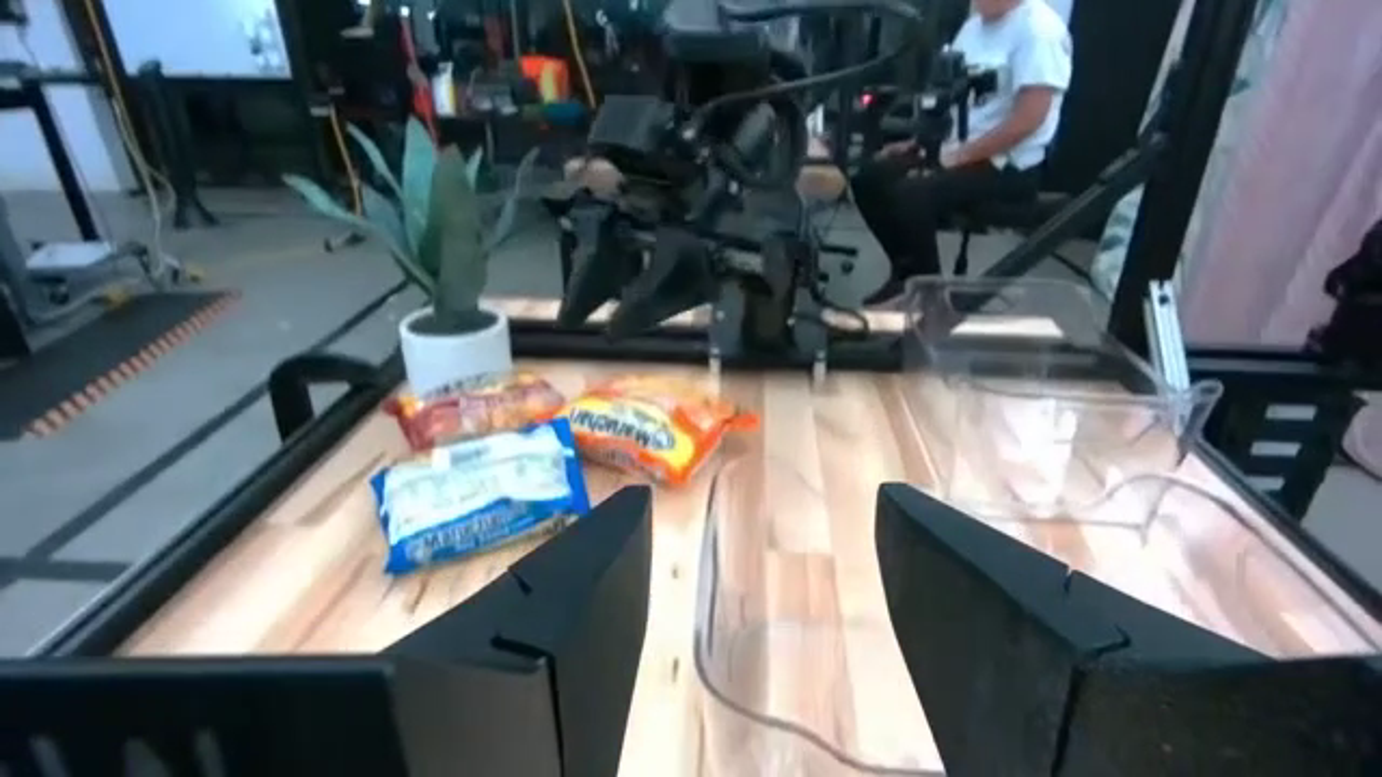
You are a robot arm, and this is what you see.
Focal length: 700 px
1. Please say which way the blue Maruchan packet near (467, 499) must be moved horizontally for it to be centred in this photo.
right
2. the move from the blue Maruchan packet near (467, 499) to the orange Maruchan chicken packet near (651, 421) in camera left/right, up/down, forward/back?
118 mm right; 49 mm up; 95 mm forward
